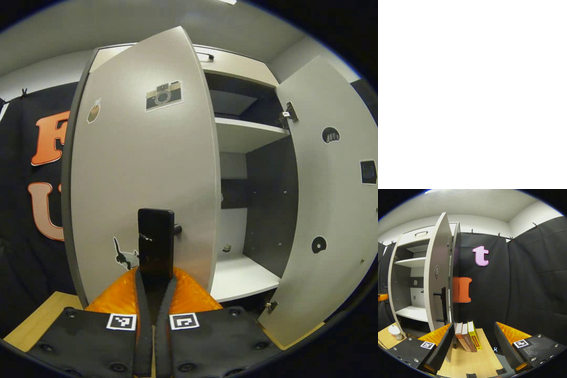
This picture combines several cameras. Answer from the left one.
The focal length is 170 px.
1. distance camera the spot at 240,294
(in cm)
33 centimeters
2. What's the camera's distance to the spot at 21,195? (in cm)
57 centimeters
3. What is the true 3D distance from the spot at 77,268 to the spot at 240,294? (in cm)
37 centimeters
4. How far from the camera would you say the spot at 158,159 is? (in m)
0.16 meters
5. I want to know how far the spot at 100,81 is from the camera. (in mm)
209 millimeters
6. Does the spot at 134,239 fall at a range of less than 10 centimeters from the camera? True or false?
False
